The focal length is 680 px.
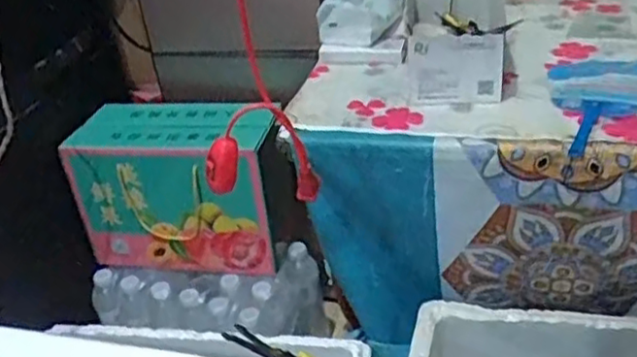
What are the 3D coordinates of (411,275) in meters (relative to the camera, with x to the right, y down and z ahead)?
(0.127, 0.132, 0.925)

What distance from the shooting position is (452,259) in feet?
2.952

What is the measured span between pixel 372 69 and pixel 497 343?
1.370 feet

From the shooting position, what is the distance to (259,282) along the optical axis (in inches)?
42.54

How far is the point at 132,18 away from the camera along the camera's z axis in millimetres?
1094

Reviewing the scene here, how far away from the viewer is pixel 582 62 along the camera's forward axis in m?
0.927

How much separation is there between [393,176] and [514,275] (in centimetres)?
22.1

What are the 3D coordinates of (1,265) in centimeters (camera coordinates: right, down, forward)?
(-50.9, 13.9, 108.7)

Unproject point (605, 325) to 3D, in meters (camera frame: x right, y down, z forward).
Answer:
(0.358, 0.183, 0.844)

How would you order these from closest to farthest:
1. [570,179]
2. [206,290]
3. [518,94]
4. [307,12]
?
[570,179]
[518,94]
[307,12]
[206,290]

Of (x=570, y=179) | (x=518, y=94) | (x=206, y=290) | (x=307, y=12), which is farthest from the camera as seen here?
(x=206, y=290)

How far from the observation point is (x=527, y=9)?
1100 millimetres

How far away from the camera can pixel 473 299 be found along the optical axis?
36.87 inches

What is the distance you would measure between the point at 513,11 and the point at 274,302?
0.603m

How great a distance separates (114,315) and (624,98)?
84.5cm

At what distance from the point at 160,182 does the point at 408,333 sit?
16.91 inches

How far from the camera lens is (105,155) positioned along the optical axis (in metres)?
1.017

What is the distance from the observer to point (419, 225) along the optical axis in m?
0.873

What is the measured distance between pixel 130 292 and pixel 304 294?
288mm

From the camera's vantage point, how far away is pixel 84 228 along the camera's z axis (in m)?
1.104

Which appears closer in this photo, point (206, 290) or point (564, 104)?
point (564, 104)

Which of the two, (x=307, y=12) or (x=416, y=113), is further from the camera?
(x=307, y=12)

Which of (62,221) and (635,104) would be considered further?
(62,221)
